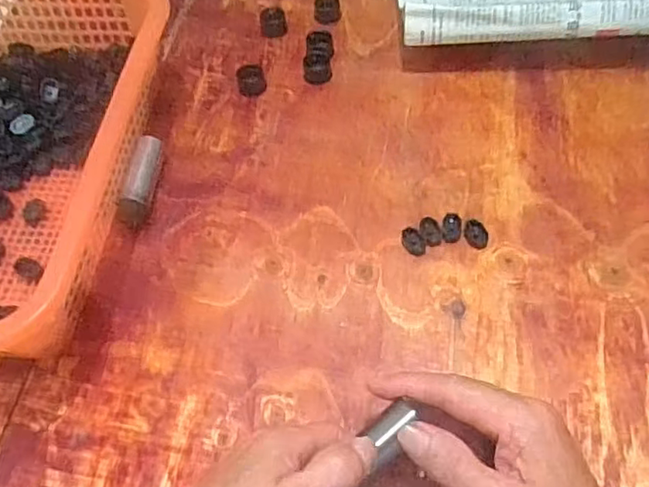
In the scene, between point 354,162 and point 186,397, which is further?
point 354,162

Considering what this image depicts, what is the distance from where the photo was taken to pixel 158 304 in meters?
0.441

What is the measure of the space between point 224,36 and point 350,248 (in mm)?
276

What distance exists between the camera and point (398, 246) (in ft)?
1.469

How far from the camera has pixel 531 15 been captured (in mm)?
498

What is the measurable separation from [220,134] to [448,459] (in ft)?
1.117

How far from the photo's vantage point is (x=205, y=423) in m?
0.388

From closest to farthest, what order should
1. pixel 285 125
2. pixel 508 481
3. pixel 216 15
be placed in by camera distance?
pixel 508 481 < pixel 285 125 < pixel 216 15

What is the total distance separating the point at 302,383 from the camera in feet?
1.310

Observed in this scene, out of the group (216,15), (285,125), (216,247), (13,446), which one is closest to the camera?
(13,446)

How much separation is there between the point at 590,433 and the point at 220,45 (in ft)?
1.510

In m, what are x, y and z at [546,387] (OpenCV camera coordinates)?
(0.141, 0.091, 0.382)

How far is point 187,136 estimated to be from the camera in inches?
20.75

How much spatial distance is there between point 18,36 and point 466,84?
0.400 m

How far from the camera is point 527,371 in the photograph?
1.277 ft

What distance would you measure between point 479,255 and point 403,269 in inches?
2.19

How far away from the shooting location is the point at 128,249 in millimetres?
466

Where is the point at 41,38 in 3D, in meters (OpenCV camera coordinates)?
(-0.254, -0.184, 0.554)

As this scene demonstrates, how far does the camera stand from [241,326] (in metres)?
0.425

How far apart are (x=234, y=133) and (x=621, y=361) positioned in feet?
1.137

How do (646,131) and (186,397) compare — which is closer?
(186,397)

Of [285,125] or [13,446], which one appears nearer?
[13,446]

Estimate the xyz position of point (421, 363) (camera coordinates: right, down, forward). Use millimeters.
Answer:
(64, 79, 397)
